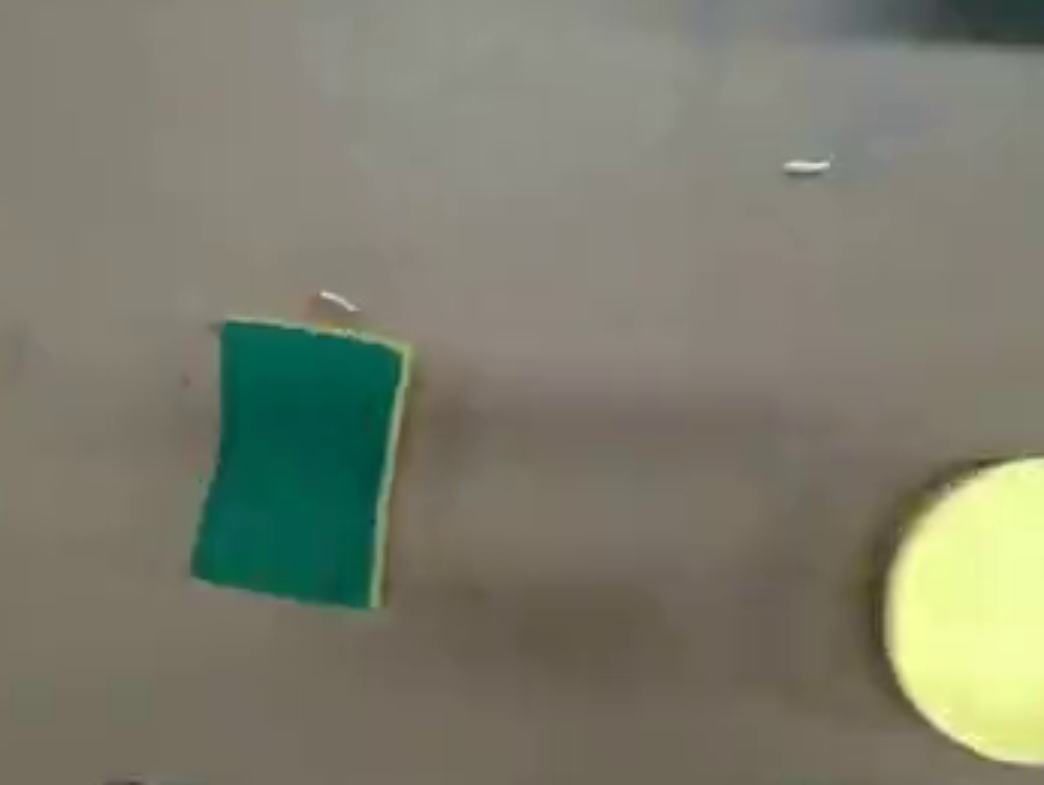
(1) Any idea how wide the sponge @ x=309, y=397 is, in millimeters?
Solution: 68 millimeters.
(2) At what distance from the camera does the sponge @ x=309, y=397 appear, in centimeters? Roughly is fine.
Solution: 44 centimeters.
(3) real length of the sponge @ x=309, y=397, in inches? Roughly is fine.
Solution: 4 inches.
